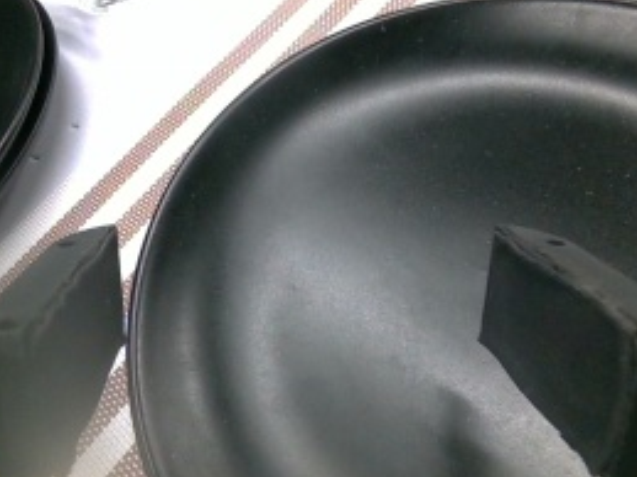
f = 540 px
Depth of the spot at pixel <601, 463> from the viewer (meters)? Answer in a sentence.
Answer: The distance from the camera to the spot at pixel <601, 463> is 0.079 m.
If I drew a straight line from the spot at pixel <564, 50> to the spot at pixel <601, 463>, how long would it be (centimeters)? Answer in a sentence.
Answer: In the real scene, the spot at pixel <564, 50> and the spot at pixel <601, 463> are separated by 14.9 cm, point to point.
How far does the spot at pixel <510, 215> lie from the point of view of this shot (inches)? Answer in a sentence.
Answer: The camera sees the spot at pixel <510, 215> at a depth of 6.8 in.
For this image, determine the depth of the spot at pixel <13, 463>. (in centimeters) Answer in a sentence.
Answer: The distance between the lens and the spot at pixel <13, 463> is 6.7 cm.
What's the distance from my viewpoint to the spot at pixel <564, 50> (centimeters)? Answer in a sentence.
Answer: The spot at pixel <564, 50> appears at a camera distance of 18.7 cm.
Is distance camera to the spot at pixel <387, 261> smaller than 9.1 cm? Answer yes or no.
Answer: No.
